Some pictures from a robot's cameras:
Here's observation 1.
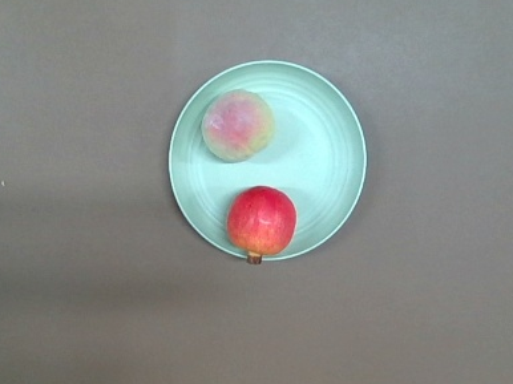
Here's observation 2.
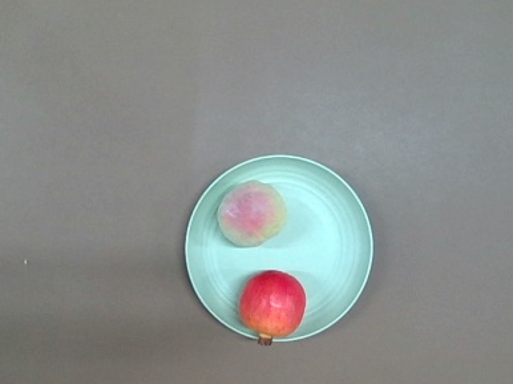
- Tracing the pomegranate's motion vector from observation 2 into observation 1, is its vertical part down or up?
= up
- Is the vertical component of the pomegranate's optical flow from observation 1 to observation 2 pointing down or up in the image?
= down
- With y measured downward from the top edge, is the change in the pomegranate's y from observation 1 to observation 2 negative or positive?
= positive
